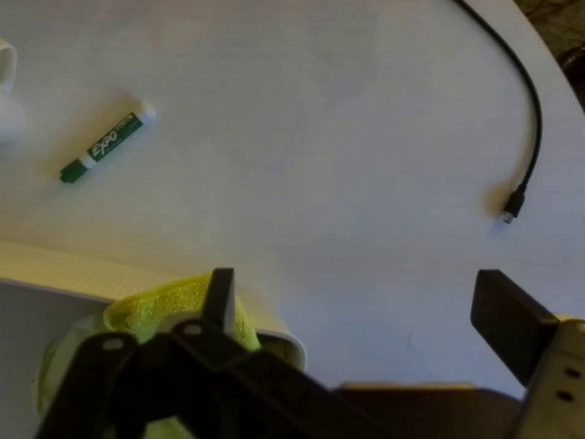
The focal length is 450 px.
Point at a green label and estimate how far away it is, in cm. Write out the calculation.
Pixel: (130, 124)
Edges: (90, 157), (137, 118)
Size in the image = sqrt((137 - 90)^2 + (157 - 118)^2) = 61 px
True size: about 6.4 cm
Distance = focal length * true size / size in the image = 450 * 6.4 / 61 = 47.2 cm
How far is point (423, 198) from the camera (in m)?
0.532
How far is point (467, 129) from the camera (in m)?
0.529
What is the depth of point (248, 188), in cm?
51.1
